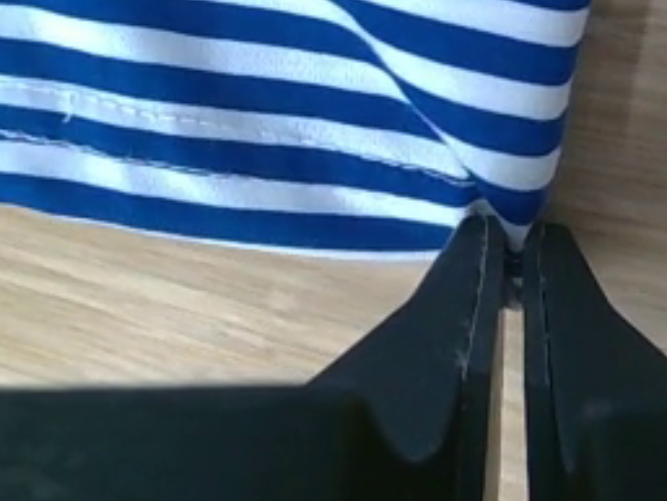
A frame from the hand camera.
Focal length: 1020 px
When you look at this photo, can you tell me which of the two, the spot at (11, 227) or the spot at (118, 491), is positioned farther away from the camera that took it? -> The spot at (11, 227)
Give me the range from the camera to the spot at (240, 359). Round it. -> 8 inches
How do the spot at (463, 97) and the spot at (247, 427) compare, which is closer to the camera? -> The spot at (247, 427)
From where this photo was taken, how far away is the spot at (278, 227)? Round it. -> 6 inches
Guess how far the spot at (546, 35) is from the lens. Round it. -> 5 inches
